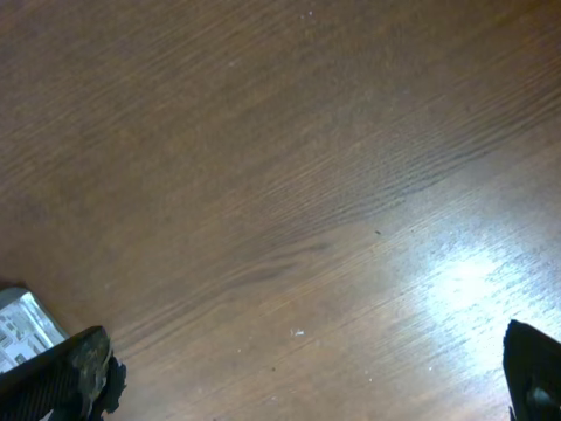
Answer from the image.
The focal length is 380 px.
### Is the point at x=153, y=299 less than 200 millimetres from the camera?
No.

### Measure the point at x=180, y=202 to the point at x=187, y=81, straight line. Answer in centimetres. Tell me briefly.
The distance separating the point at x=180, y=202 and the point at x=187, y=81 is roughly 9.7 centimetres.

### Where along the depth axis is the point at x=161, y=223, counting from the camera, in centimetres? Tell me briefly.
The distance between the lens and the point at x=161, y=223 is 32.1 centimetres.

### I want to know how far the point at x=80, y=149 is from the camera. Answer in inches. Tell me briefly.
Looking through the camera, the point at x=80, y=149 is about 12.0 inches away.

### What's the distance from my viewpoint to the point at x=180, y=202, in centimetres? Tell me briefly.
The distance from the camera to the point at x=180, y=202 is 31.8 centimetres.

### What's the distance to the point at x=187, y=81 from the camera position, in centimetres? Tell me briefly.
From the viewpoint of this photo, the point at x=187, y=81 is 29.7 centimetres away.

